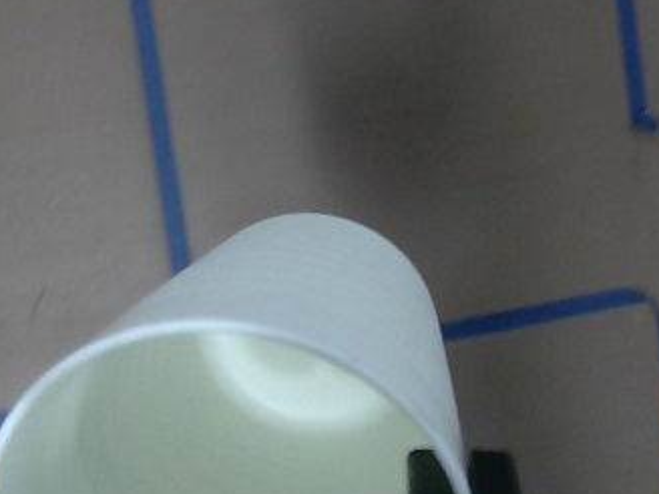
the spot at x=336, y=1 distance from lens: 46 cm
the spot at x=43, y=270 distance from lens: 46 cm
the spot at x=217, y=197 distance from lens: 46 cm
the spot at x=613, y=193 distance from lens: 47 cm
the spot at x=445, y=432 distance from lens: 15 cm
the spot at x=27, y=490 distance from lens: 16 cm
